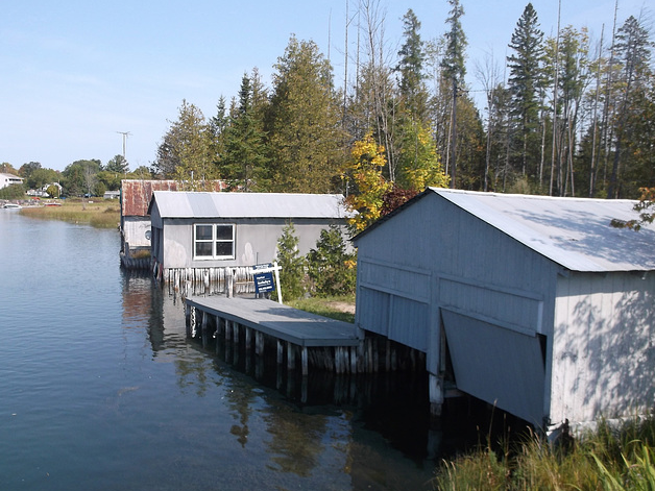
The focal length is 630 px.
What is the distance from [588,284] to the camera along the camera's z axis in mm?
11413

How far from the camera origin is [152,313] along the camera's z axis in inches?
1152

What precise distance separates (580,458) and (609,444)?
0.93 m

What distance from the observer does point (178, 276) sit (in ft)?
111

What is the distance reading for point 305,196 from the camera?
38.8 m

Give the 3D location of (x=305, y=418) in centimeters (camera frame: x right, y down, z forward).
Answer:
(-59, 452, 1631)

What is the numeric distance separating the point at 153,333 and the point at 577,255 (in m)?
18.5

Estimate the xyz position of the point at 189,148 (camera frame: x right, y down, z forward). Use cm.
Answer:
(-1163, -816, 5258)

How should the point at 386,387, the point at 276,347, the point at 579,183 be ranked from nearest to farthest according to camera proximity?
the point at 386,387, the point at 276,347, the point at 579,183

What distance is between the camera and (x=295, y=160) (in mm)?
53853

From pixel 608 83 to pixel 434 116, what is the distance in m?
17.7

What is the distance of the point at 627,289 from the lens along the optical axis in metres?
11.8

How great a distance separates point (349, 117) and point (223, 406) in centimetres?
4500

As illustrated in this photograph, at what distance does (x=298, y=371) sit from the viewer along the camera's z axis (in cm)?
2027

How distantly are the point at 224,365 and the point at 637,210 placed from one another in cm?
1395

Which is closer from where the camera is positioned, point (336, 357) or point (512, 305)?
point (512, 305)

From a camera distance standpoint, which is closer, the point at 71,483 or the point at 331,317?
the point at 71,483

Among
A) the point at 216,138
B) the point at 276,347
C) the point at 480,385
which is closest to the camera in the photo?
the point at 480,385

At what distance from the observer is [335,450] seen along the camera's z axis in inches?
554

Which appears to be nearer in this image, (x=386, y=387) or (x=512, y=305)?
(x=512, y=305)

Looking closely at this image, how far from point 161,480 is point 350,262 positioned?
16361mm

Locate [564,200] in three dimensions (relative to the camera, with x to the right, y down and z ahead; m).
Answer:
(5.95, -1.13, 15.71)

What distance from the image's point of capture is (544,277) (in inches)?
450
